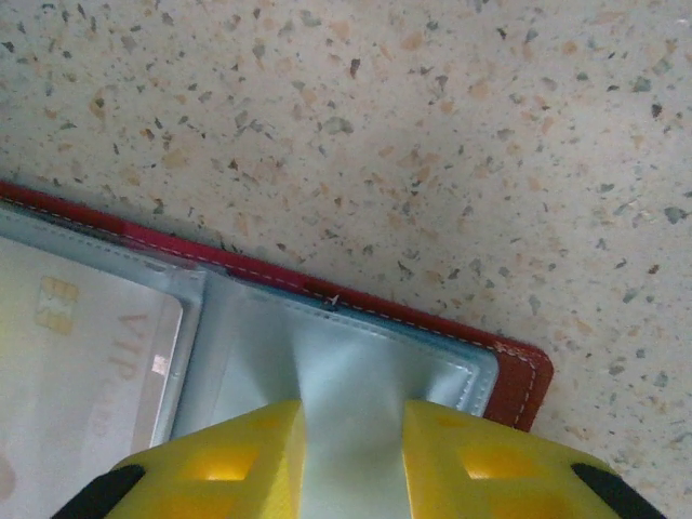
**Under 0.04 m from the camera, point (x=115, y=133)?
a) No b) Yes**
a

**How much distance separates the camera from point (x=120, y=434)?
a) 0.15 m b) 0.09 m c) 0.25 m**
b

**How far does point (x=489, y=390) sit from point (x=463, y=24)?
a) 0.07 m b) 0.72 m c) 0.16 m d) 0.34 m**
a

